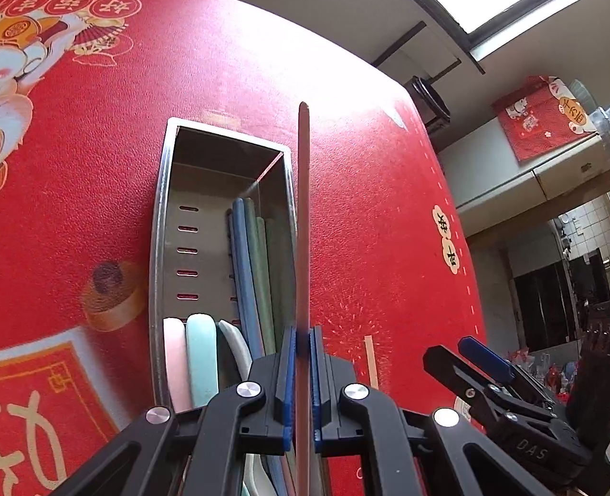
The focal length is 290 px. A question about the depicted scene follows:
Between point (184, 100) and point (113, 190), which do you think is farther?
point (184, 100)

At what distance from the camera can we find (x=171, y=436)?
5.5cm

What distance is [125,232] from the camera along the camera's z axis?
0.17 meters

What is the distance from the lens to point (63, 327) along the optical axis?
122 millimetres

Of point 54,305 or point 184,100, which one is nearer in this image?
point 54,305

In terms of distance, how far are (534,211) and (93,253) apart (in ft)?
7.44

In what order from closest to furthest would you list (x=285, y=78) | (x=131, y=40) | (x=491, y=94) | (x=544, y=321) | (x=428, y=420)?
(x=428, y=420) → (x=131, y=40) → (x=285, y=78) → (x=491, y=94) → (x=544, y=321)

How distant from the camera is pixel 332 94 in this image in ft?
1.24

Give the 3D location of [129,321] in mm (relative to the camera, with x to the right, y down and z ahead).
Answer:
(-105, 43, 149)

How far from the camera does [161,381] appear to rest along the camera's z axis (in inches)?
4.54

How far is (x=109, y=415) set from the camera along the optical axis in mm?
120

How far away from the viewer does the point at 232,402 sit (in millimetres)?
68

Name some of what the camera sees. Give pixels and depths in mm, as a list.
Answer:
- pink chopstick (303, 227): 124 mm
- steel utensil tray (163, 208): 146 mm

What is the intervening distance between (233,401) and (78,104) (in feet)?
0.82

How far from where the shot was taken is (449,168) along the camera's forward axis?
1658mm

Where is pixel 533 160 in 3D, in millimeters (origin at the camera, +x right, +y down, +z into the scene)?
(1242, -486, 1188)

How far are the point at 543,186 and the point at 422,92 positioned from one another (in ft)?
3.23

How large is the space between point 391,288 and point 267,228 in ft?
0.49
